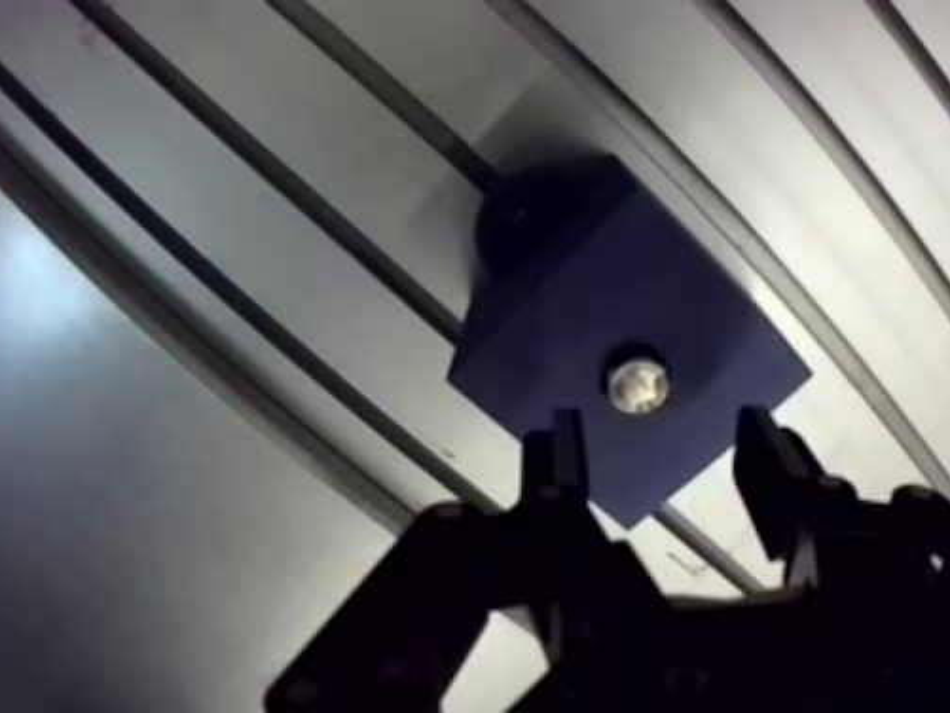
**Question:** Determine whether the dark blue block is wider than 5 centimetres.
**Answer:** Yes.

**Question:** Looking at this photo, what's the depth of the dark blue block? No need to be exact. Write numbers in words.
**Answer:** Nineteen centimetres.

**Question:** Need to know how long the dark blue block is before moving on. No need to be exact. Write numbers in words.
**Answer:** Eleven centimetres.

